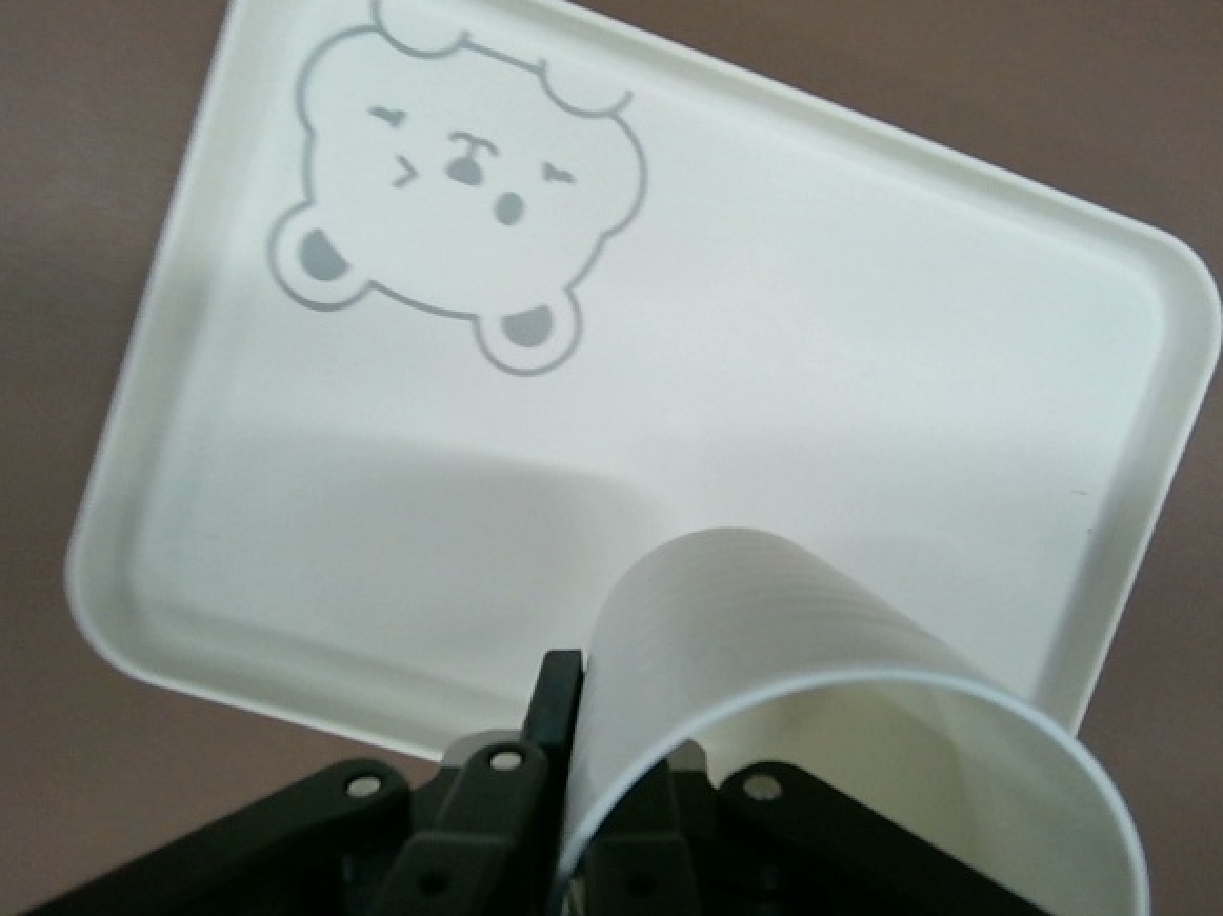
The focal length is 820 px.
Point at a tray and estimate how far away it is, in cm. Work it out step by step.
Location: (800, 390)
Opposite edges: (152, 274), (1136, 567)
Size in the image = sqrt((1136 - 152)^2 + (567 - 274)^2) = 1027 px
Physical size: about 30.8 cm
Distance = focal length * physical size / size in the image = 820 * 30.8 / 1027 = 24.6 cm
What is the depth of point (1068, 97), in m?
0.25
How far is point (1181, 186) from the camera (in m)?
0.26
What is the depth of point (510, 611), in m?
0.25
